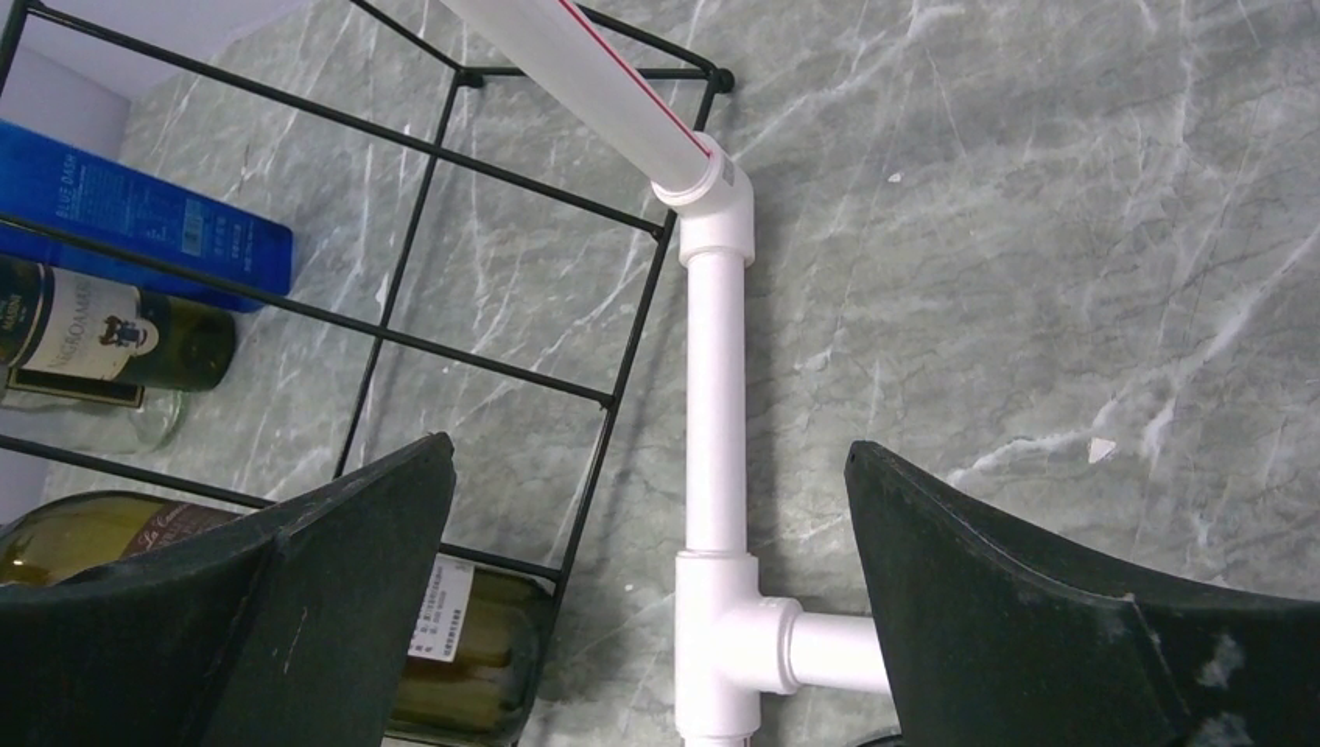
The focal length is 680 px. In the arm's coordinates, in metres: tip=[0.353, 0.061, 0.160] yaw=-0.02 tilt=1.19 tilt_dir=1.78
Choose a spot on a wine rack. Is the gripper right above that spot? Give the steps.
Wine rack: pixel (695, 69)
Going straight down, the gripper lands at: (848, 498)
Error right in the picture ≈ -0.061 m
Error up in the picture ≈ 0.221 m
Picture right, in the arm's axes = (cos(yaw), sin(yaw)) = (cos(-0.02), sin(-0.02)) = (1.000, -0.020)
Picture up, in the arm's axes = (-sin(yaw), cos(yaw)) = (0.020, 1.000)
Move = error right × picture right + error up × picture up = -0.061 × (1.000, -0.020) + 0.221 × (0.020, 1.000) = (-0.057, 0.222) m
Target = tip + move = (0.353, 0.061) + (-0.057, 0.222) = (0.296, 0.283) m
Length of the move = √((-0.057)² + 0.222²) = 0.229 m
Lined up (within 0.02 m)? 0.229 ≥ 0.02, so no
